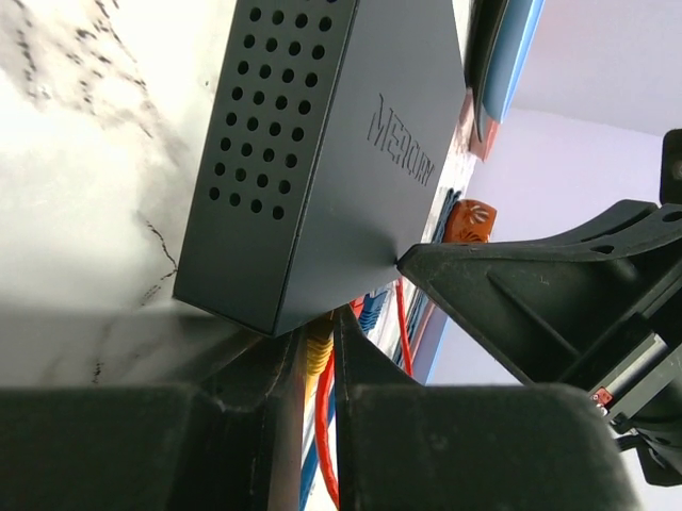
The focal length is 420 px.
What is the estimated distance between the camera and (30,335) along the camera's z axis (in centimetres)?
6.1

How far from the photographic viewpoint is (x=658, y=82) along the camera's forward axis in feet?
2.009

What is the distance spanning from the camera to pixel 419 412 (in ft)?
0.106

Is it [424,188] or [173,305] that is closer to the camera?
[173,305]

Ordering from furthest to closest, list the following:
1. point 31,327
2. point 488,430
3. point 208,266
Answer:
point 208,266 → point 31,327 → point 488,430

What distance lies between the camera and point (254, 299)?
83mm

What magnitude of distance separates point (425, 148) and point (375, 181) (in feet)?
0.185

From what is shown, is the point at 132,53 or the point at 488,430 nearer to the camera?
the point at 488,430

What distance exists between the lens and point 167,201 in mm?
79

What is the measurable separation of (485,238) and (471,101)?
0.153 metres

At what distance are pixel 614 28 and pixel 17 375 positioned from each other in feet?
2.354

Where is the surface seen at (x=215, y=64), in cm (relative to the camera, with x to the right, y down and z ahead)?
(-2.5, -3.8, 8.0)

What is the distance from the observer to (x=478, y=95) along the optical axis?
0.354 m

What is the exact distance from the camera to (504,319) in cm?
17.6

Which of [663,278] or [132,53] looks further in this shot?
[663,278]

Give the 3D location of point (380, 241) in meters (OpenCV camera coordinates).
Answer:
(0.012, -0.006, 0.139)

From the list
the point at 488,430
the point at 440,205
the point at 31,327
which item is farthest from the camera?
the point at 440,205

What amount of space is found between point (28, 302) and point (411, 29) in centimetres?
10.0

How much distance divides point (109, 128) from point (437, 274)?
13.5cm

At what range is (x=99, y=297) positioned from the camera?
0.071m

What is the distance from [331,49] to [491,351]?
146 mm

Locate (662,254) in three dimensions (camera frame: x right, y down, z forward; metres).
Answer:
(0.129, -0.002, 0.167)

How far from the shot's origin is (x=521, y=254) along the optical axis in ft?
0.561
